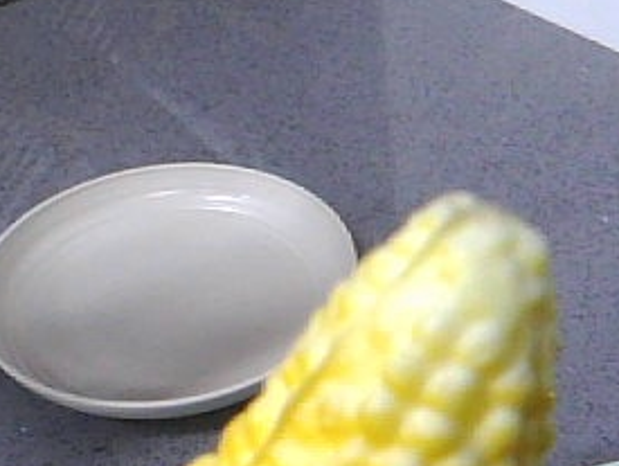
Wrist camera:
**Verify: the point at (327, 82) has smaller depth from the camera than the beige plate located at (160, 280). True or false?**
false

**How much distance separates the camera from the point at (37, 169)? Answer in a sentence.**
The camera is 742 millimetres from the point at (37, 169).

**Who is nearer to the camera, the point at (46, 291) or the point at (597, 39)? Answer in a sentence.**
The point at (46, 291) is closest.

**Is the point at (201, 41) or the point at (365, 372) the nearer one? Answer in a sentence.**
The closer one is the point at (365, 372).

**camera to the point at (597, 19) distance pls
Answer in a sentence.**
I'd estimate 817 millimetres.

